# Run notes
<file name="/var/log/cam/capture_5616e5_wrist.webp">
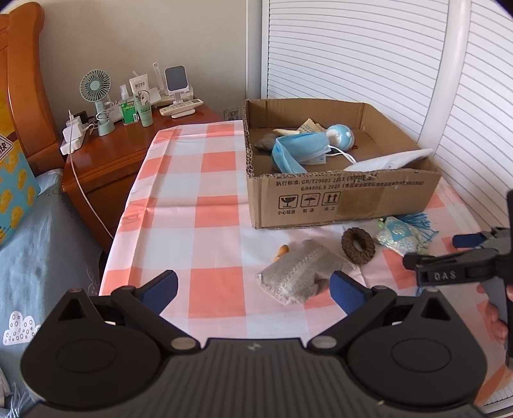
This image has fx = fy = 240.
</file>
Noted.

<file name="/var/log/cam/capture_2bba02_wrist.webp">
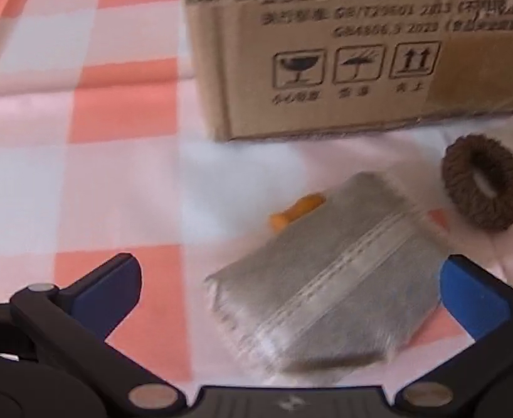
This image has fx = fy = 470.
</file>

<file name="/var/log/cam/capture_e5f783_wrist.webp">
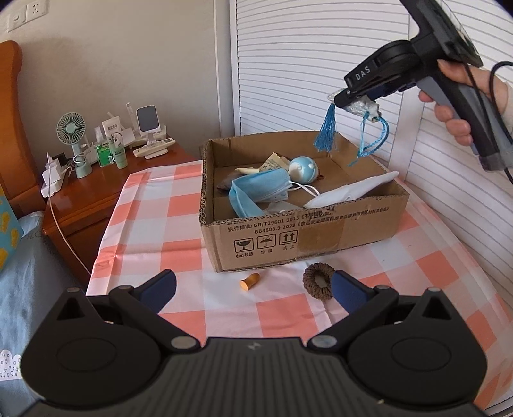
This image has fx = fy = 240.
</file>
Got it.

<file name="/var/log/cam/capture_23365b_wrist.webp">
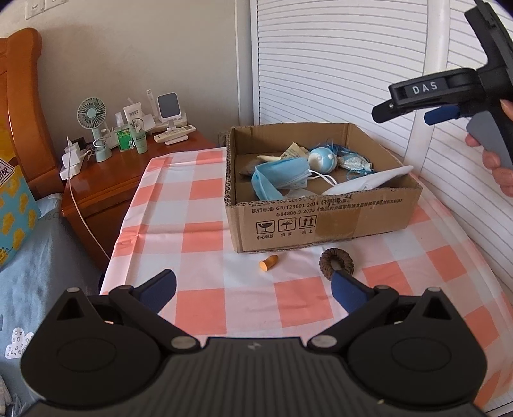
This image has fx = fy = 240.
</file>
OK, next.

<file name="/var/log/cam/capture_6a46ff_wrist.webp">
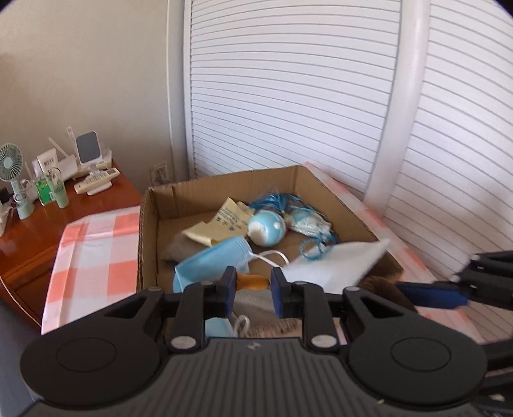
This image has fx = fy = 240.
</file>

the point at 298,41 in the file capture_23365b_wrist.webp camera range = 627 millimetres
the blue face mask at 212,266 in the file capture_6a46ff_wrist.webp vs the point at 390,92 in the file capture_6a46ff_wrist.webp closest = the blue face mask at 212,266 in the file capture_6a46ff_wrist.webp
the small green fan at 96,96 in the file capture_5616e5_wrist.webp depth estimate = 534 millimetres
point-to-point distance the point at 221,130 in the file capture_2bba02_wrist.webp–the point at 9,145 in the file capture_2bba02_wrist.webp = 110 millimetres
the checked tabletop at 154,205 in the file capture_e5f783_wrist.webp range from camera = 382 millimetres
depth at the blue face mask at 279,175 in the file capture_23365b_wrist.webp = 335 millimetres
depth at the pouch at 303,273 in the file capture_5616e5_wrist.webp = 207 millimetres
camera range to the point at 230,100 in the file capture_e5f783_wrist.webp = 981 millimetres
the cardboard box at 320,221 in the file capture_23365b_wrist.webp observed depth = 268 millimetres
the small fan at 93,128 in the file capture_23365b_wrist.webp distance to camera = 588 millimetres
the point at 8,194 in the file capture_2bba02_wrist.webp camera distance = 196 millimetres
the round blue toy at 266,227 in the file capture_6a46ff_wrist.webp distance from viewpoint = 292 millimetres
